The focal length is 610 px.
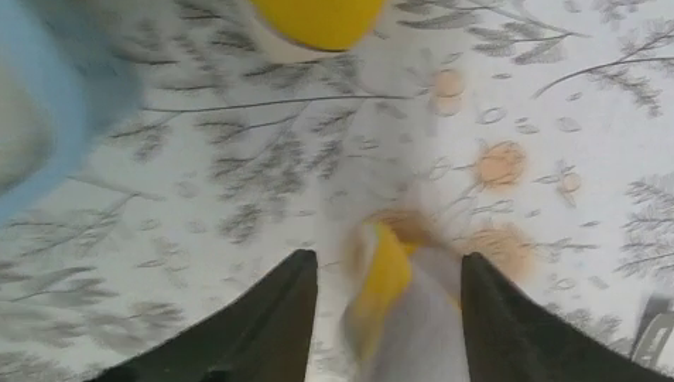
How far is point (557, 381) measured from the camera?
2.84 inches

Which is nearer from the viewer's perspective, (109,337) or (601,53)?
(601,53)

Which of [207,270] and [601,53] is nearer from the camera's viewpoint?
[601,53]

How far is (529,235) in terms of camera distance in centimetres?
24.3

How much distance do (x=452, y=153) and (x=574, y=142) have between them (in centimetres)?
4.9

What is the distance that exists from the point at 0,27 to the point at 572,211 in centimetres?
20.3

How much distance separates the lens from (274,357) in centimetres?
11.3

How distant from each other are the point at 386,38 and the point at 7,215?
0.443ft

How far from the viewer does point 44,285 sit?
0.250 meters

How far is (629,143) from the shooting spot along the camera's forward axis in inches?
9.19

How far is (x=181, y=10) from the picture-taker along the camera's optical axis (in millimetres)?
223

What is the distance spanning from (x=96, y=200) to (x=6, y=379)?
3.43 inches

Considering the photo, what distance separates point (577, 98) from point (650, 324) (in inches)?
4.21

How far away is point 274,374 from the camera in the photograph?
113mm

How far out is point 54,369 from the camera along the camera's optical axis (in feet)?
0.849

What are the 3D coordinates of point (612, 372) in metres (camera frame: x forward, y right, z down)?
(0.074, 0.035, 0.023)

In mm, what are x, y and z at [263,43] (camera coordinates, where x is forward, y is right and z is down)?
(205, -24, -49)

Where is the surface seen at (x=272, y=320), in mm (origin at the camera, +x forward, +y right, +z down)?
(110, -11, 23)

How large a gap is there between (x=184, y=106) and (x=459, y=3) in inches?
4.29

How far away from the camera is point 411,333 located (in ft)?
0.775

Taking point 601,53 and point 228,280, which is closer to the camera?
point 601,53
